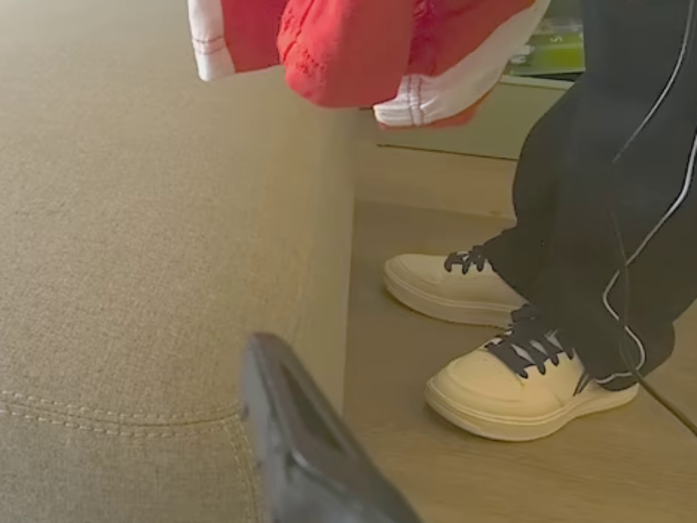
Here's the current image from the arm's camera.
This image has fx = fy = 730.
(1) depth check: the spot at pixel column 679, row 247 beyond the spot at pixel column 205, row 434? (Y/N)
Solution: Y
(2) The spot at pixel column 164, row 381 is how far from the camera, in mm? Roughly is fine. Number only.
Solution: 348
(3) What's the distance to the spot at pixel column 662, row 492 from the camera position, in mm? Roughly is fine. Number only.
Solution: 897
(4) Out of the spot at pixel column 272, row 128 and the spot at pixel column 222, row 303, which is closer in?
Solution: spot at pixel column 222, row 303
